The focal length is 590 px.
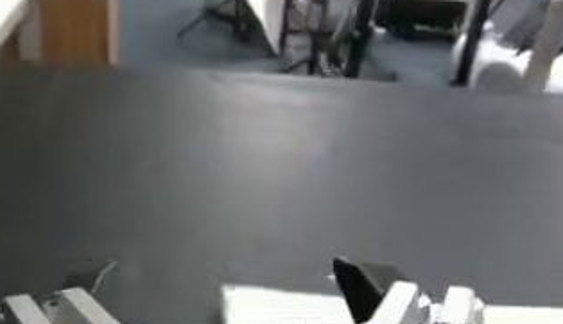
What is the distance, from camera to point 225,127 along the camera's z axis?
0.47m

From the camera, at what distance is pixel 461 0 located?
386.5cm

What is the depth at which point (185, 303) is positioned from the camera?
0.960ft

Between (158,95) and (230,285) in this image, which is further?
(158,95)

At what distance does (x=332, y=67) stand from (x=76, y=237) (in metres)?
2.22

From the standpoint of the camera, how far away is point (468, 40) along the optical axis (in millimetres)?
2495

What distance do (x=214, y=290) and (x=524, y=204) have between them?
0.24 metres

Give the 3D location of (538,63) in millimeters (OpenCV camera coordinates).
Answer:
(754, -294, 1832)

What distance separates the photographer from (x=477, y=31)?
8.086ft

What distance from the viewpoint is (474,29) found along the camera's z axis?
8.081ft

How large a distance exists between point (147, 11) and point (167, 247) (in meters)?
3.71

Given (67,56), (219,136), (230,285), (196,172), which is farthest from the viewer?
(67,56)

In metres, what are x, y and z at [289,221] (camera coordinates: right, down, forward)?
(0.004, 0.036, 0.371)

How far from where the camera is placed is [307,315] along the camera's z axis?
0.30 metres

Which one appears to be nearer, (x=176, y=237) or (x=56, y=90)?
(x=176, y=237)

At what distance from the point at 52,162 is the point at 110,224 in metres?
0.08

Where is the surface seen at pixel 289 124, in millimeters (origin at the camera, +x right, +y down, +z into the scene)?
(5, -32, 493)

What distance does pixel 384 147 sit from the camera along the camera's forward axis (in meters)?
0.48

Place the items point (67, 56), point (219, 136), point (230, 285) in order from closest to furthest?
point (230, 285) < point (219, 136) < point (67, 56)

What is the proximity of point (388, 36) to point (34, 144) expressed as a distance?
3713mm

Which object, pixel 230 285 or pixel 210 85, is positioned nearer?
pixel 230 285

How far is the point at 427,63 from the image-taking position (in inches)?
138.18

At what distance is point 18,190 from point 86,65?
22.7cm
